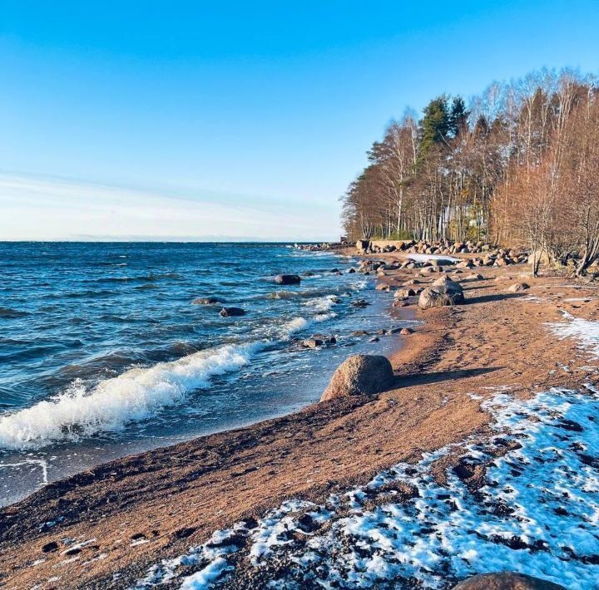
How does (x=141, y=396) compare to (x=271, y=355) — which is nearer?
(x=141, y=396)

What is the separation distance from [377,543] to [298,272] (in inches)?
1520

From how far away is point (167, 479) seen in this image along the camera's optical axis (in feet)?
17.6

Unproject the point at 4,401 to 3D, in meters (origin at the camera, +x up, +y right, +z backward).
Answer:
(-2.21, -6.11, -8.70)

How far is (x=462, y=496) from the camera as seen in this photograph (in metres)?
3.91

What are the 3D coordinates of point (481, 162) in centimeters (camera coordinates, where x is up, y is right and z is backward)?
(1345, 1842, -4256)

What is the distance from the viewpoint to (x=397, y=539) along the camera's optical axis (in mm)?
3299

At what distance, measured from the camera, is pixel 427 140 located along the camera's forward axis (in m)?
53.8

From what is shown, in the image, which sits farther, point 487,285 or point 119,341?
point 487,285

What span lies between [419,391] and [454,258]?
32.7 metres

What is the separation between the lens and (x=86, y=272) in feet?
132

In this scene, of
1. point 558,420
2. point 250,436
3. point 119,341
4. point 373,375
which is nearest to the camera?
point 558,420

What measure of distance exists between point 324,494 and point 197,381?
640 cm

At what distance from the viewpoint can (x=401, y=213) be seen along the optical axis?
195 ft

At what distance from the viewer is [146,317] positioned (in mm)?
18312

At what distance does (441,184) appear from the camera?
48.9 metres

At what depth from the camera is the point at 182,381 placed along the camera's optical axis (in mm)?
9656

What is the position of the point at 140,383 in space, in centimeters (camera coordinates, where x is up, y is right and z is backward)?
(-192, -345, -910)

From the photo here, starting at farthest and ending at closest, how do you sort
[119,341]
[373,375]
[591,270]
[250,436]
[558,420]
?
[591,270], [119,341], [373,375], [250,436], [558,420]

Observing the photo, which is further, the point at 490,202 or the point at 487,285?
the point at 490,202

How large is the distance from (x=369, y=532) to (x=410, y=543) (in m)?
0.32

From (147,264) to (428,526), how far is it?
174 feet

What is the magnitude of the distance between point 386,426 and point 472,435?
1444 mm
